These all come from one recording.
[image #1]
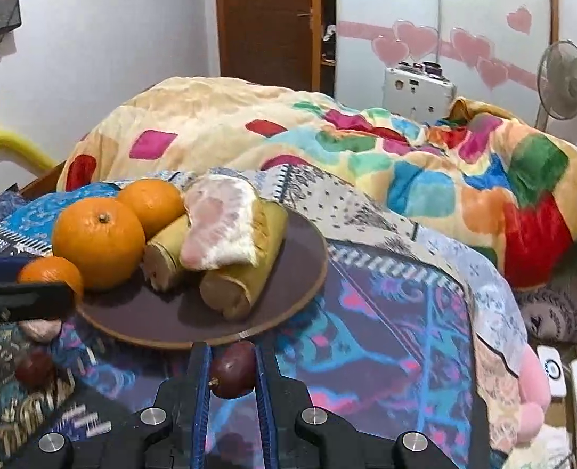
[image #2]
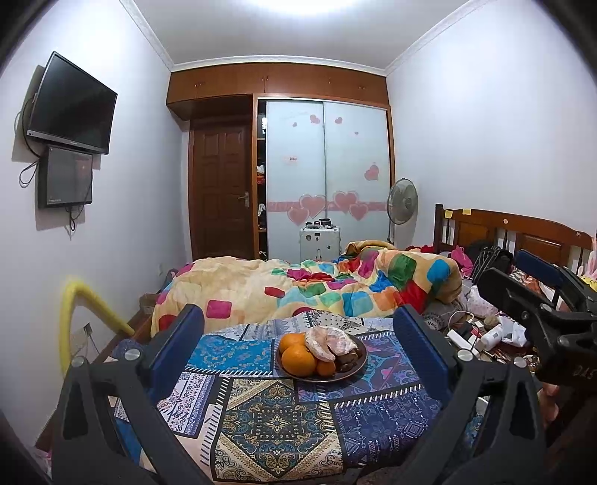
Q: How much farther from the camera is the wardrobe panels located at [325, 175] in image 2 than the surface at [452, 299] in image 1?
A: 208.5 cm.
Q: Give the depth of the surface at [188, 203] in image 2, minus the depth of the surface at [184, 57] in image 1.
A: 54.9 cm.
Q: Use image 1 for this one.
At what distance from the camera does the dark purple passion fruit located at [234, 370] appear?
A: 10.6 cm.
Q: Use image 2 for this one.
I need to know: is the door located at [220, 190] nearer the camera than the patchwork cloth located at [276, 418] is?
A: No.
